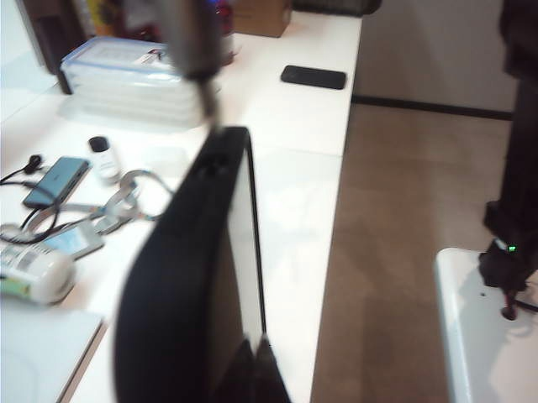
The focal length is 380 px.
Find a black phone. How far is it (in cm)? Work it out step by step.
Location: (296, 75)
Endpoints: (282, 73), (344, 81)
Apparent size = sqrt((344 - 282)^2 + (81 - 73)^2) = 63 px
Actual size: about 16.4 cm
Depth = focal length * actual size / apparent size = 380 * 16.4 / 63 = 98.9 cm
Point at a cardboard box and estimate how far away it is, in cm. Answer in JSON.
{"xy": [258, 17], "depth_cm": 116.0}
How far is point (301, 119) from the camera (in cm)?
85.1
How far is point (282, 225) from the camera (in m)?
0.616
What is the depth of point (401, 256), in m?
1.542
